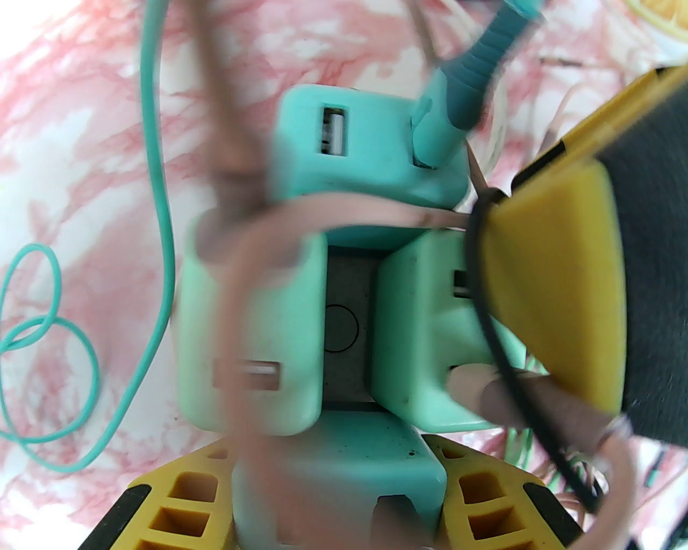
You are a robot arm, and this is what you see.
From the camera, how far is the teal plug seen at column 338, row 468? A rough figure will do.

2 in

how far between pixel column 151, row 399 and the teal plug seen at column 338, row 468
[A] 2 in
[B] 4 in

[B]

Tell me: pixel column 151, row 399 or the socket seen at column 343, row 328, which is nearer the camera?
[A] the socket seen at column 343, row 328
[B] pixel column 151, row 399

[A]

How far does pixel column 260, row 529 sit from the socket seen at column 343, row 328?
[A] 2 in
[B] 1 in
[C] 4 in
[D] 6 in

[A]

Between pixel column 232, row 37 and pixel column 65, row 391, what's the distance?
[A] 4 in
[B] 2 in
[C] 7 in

[C]

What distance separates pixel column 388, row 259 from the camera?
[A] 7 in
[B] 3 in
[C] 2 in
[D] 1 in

[B]

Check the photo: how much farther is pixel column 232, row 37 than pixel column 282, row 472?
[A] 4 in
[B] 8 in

[A]

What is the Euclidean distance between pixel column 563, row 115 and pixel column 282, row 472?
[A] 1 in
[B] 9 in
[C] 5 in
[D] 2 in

[B]

